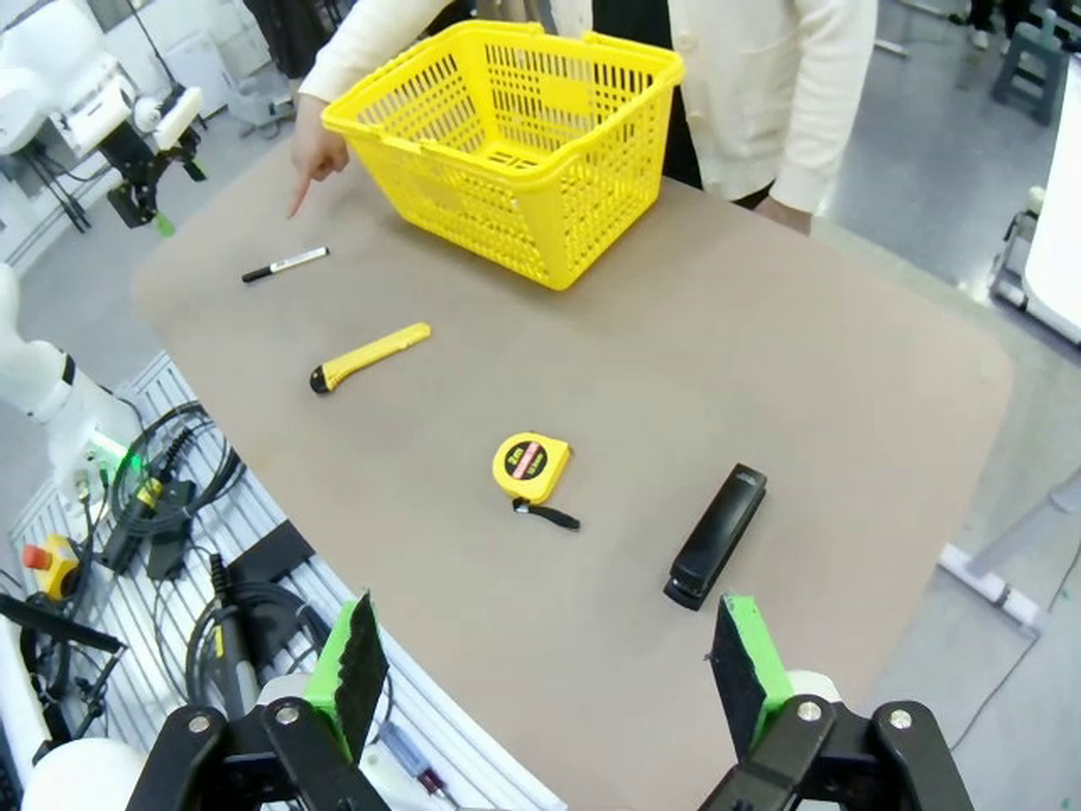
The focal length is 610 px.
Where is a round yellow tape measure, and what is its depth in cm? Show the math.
Position in the image: (531, 460)
Edge pixels: (528, 434), (539, 514)
Span in pixels = √((539 − 528)² + (514 − 434)²) = 81 px
True span ≈ 7.2 cm
Depth = focal length × true span / span in pixels = 610 × 7.2 / 81 = 54.2 cm
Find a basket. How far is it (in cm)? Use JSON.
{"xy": [512, 139], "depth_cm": 79.1}
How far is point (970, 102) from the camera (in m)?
2.12
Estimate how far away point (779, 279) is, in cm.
60.4
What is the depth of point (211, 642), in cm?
65.9
